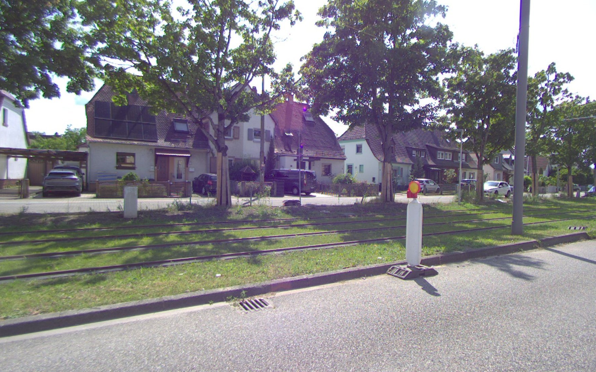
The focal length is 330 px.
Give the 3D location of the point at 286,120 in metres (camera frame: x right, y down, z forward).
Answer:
(-1.23, -6.53, 34.67)

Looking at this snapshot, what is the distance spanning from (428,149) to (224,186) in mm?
39153

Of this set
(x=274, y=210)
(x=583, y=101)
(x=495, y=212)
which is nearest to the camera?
(x=274, y=210)

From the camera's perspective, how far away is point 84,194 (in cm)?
1931

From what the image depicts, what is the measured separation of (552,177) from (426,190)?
166ft

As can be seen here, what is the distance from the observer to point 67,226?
9489 mm

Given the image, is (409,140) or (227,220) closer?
(227,220)

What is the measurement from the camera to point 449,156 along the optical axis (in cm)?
4917

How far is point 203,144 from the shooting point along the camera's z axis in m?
27.6

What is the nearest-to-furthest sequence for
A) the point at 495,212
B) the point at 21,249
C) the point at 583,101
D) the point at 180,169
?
the point at 21,249 → the point at 495,212 → the point at 180,169 → the point at 583,101

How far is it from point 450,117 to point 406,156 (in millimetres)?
15077

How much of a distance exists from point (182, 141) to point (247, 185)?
24.6 feet

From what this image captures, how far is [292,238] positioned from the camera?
840 centimetres

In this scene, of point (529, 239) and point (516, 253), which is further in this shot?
point (529, 239)

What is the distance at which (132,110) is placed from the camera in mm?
26508

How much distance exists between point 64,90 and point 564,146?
45.3 metres

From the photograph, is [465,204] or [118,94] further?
[465,204]

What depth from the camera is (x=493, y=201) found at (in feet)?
77.3

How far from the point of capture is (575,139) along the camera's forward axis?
35.3 m

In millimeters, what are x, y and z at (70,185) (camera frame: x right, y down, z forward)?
(-12818, -44, 18769)

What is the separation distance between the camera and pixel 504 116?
2515cm

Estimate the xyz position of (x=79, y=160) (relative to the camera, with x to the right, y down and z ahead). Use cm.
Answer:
(-1853, -211, 2826)

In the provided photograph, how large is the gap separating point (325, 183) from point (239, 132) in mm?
8730
